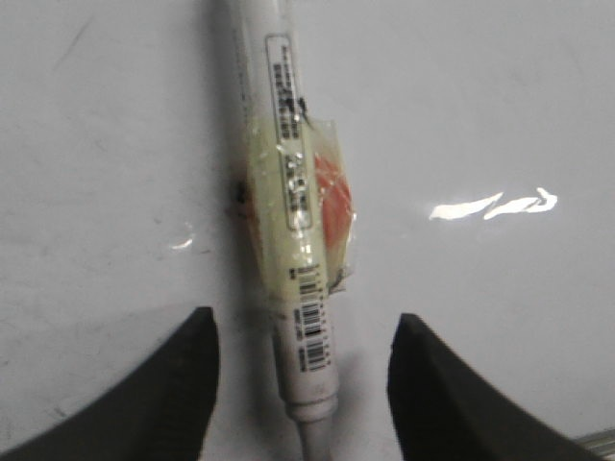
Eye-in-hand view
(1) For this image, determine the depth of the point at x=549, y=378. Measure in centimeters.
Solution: 15.9 centimeters.
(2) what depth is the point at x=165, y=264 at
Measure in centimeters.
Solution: 11.7 centimeters.
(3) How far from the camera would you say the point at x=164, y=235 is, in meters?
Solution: 0.117 meters.
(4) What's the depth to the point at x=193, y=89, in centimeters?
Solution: 12.0 centimeters.
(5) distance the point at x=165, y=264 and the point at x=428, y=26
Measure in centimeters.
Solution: 10.2 centimeters.
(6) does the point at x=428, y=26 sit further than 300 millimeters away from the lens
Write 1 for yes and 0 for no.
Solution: 0
